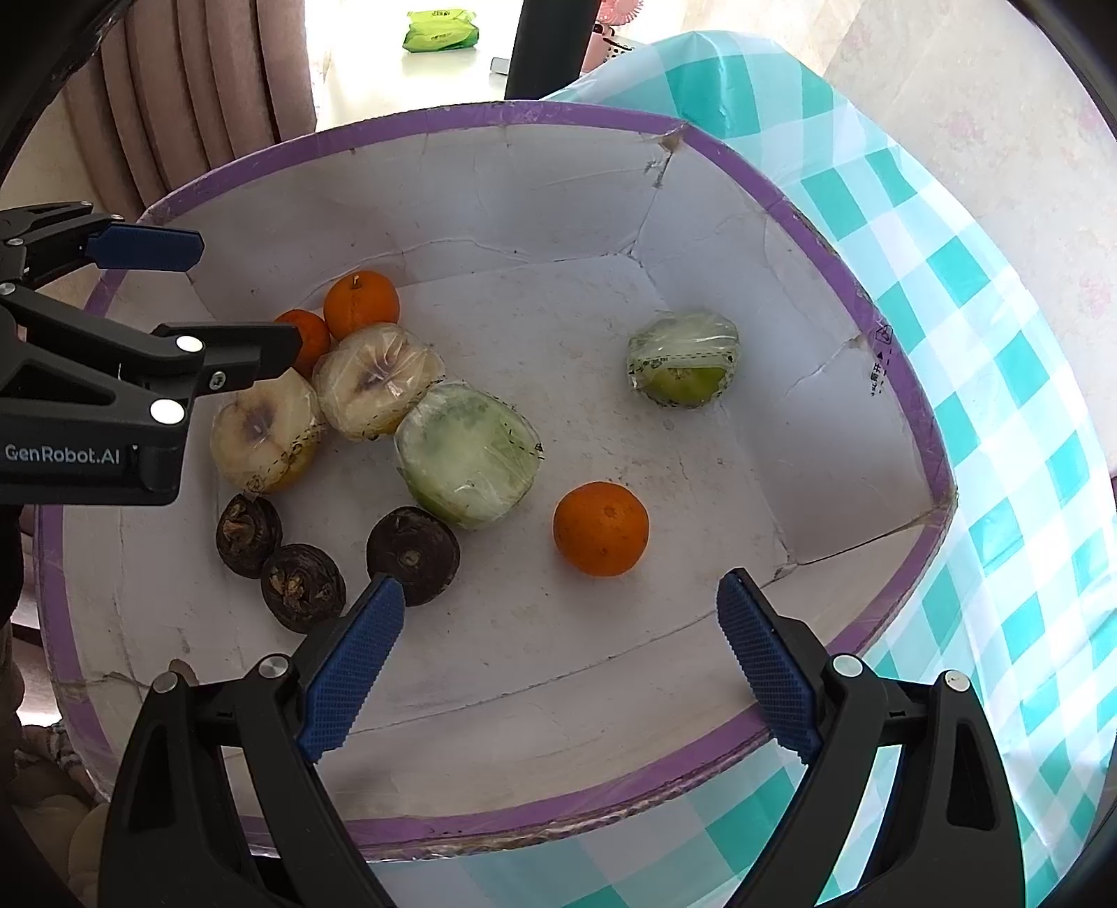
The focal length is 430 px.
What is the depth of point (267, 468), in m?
0.158
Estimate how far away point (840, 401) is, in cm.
17.3
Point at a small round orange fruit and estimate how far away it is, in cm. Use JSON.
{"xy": [599, 528], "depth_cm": 17.4}
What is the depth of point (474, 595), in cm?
18.7
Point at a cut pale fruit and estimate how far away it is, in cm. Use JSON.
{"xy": [265, 436], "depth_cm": 16.2}
